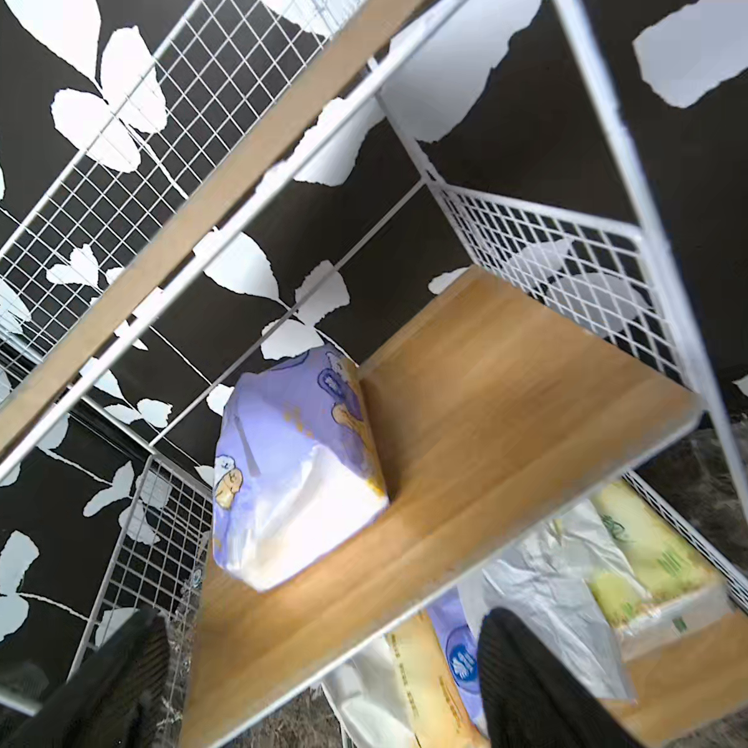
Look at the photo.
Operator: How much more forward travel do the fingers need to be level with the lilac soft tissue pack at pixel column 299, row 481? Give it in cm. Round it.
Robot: 10
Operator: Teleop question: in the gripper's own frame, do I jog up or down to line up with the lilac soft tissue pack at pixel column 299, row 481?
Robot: down
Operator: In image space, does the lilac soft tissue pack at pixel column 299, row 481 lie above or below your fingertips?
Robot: above
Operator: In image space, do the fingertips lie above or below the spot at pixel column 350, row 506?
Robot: below
